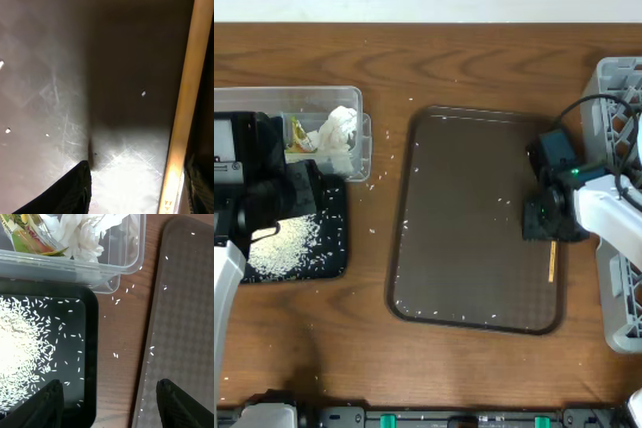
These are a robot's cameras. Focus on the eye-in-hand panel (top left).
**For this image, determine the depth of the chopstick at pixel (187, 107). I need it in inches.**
3.3

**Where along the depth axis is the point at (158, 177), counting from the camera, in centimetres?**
10.0

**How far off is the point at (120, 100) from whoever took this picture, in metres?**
0.090

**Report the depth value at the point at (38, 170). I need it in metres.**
0.110

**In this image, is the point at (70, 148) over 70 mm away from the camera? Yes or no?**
yes

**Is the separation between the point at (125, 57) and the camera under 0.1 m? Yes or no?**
yes

